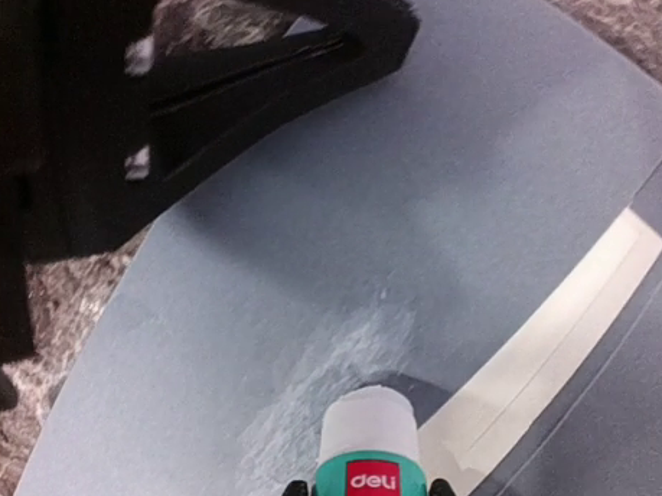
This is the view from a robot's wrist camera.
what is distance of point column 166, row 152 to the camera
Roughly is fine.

9 centimeters

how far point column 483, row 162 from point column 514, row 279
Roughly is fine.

3 centimeters

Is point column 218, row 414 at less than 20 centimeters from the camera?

Yes

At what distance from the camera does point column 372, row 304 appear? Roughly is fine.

11 centimeters

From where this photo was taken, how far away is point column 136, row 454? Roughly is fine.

12 centimeters

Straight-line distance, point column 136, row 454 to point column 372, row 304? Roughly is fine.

8 centimeters

